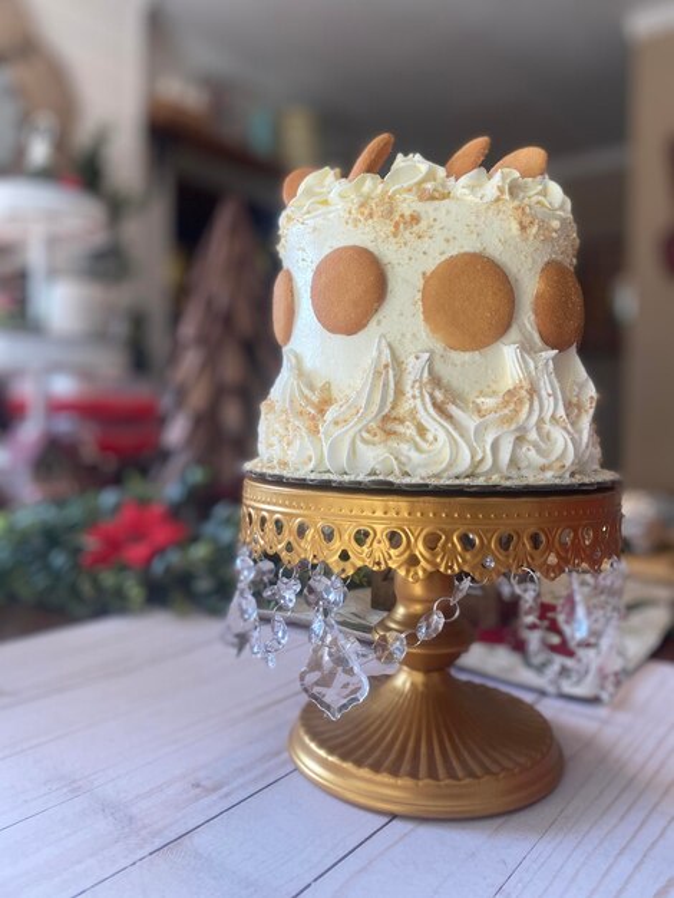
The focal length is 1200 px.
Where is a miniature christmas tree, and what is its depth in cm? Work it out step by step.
Position in the image: (220, 353)
Edge pixels: (217, 479), (240, 201)
Apparent size = √((240 − 217)² + (479 − 201)²) = 279 px
Real size ≈ 33.9 cm
Depth = focal length × real size ÷ apparent size = 1200 × 33.9 ÷ 279 = 145.8 cm
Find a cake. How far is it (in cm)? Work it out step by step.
Position in the image: (430, 324)
Edge pixels: (416, 155), (442, 482)
Apparent size = √((442 − 416)² + (482 − 155)²) = 328 px
Real size ≈ 16.8 cm
Depth = focal length × real size ÷ apparent size = 1200 × 16.8 ÷ 328 = 61.5 cm
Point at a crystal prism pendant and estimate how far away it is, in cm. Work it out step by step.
Position in the image: (333, 677)
Edge pixels: (320, 641), (344, 712)
Apparent size = √((344 − 320)² + (712 − 641)²) = 75 px
Real size ≈ 3.8 cm
Depth = focal length × real size ÷ apparent size = 1200 × 3.8 ÷ 75 = 60.8 cm
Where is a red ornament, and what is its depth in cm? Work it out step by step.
Position in the image: (132, 537)
Edge pixels: (81, 558), (181, 521)
Apparent size = √((181 − 81)² + (558 − 521)²) = 107 px
Real size ≈ 9.5 cm
Depth = focal length × real size ÷ apparent size = 1200 × 9.5 ÷ 107 = 106.5 cm
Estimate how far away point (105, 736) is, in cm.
71.4
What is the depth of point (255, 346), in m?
1.49
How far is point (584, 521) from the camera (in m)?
0.60
